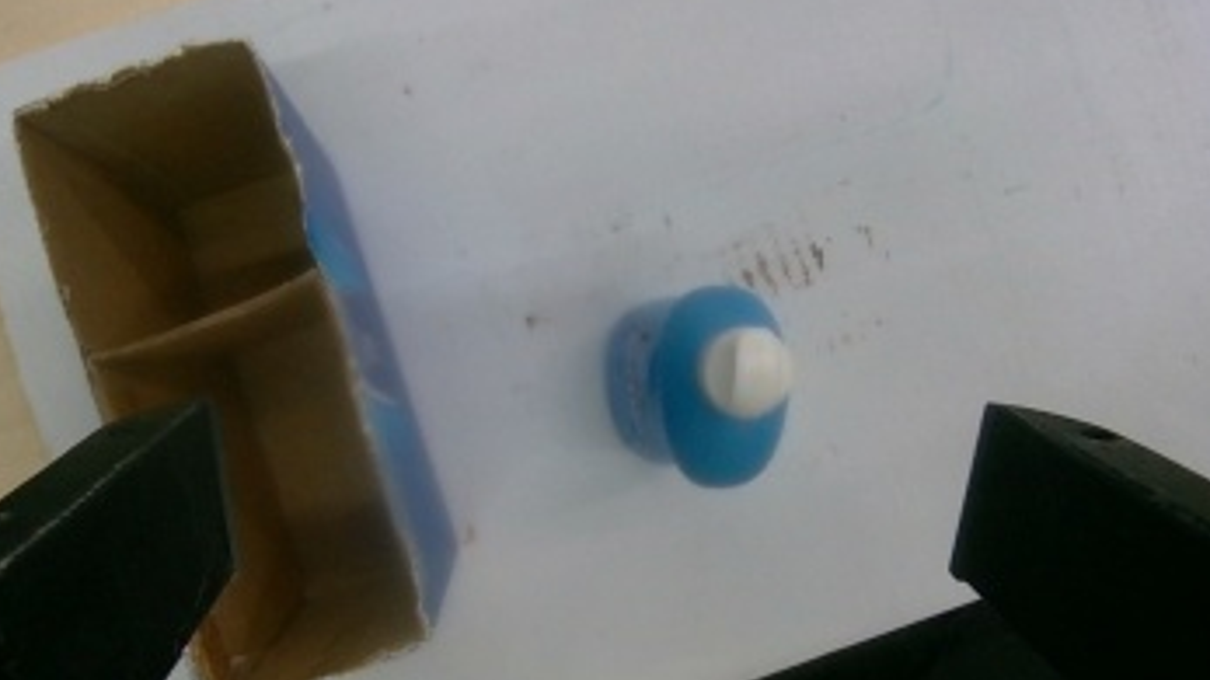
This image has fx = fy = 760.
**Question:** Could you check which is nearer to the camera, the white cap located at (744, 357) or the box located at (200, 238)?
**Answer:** The white cap

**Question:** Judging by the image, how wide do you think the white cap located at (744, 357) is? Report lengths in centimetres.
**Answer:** Roughly 3.0 centimetres

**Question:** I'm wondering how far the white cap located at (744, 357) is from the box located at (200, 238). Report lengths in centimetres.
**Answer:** Roughly 33.5 centimetres

